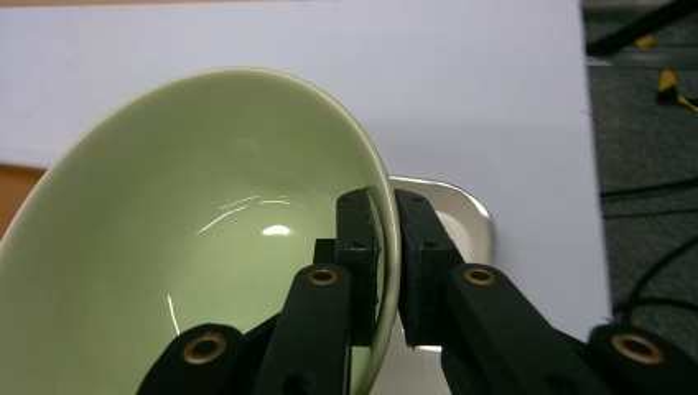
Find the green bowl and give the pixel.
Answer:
(190, 247)

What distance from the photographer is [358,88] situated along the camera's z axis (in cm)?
26.1

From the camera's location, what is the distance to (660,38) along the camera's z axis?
104.4 centimetres

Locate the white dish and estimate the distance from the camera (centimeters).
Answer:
(460, 216), 18.9 centimeters

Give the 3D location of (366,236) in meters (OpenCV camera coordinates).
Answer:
(0.004, 0.009, 0.081)

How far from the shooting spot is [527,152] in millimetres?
208

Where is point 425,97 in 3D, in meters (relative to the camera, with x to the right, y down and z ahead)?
(0.054, -0.069, 0.245)

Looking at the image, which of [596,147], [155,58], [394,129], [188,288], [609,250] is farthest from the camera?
[596,147]

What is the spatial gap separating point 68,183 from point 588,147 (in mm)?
257

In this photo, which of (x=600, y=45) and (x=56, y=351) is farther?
(x=600, y=45)

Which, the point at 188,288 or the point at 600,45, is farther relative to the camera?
the point at 600,45

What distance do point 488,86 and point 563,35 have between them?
0.074 meters

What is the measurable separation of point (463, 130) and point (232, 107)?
0.471 ft

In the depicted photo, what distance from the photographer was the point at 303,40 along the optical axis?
30.3 centimetres

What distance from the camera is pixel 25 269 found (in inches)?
4.86

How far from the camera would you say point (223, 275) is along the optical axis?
16.5 cm

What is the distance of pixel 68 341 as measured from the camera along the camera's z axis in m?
0.127

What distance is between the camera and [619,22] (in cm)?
110.3

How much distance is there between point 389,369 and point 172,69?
0.988ft
